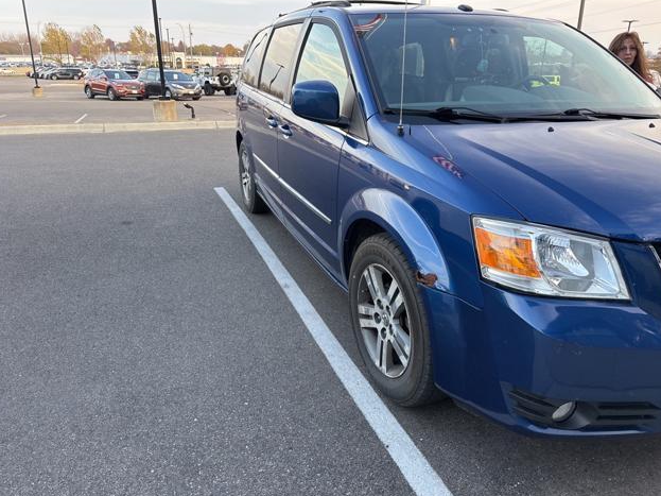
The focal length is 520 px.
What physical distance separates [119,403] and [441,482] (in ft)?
5.19

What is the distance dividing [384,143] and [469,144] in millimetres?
394

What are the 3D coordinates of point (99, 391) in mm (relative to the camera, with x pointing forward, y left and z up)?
(2693, 1187, -735)

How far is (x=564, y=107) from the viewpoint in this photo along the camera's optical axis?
2833 mm

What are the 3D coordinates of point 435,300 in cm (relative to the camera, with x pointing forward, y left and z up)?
(203, -41, -20)

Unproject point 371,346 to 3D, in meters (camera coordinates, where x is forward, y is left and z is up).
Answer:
(2.71, -0.21, -0.51)

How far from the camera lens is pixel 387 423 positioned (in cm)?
245

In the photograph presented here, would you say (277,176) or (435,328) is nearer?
(435,328)

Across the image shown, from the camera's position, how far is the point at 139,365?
293 centimetres

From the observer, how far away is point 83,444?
2.32 metres

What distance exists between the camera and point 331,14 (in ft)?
10.9

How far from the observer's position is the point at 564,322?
1.69 metres

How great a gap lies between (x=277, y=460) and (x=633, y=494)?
4.63ft

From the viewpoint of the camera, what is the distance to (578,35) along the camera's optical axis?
364cm

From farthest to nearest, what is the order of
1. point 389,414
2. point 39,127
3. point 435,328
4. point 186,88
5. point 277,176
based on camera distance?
point 186,88 → point 39,127 → point 277,176 → point 389,414 → point 435,328

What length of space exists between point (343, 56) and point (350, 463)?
2159 millimetres

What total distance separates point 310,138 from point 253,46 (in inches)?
107

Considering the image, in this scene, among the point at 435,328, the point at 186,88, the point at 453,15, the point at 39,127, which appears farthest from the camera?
the point at 186,88

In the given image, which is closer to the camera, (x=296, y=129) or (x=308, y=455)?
(x=308, y=455)

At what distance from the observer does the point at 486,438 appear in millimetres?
2359

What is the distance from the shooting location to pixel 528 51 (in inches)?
127

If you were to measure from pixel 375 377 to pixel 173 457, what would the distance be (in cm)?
102

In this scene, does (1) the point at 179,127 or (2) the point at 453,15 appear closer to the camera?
(2) the point at 453,15
